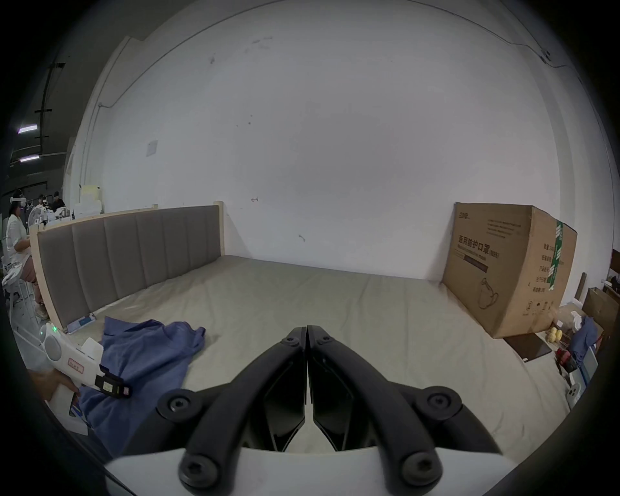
How far apart are the point at (x=346, y=213) and the point at (x=204, y=213) in real space, point to point? In cm, please. Tell me briefly. Close to 86.5 centimetres.
Please estimate how far the point at (x=331, y=320) lies from the point at (x=234, y=244). In cm, please. Tell me briefly. Roughly 93.5 centimetres in a straight line.
What's the camera depth reading for the point at (x=331, y=320)? In cm, please. Tell me briefly. Around 58.5 centimetres.
So is the point at (x=331, y=174) further from the camera than 170 centimetres, would you say? no
Tell me the distance from the viewpoint to the point at (x=292, y=116). In cm, please. Tell me briefly. Roughly 95.8 centimetres.
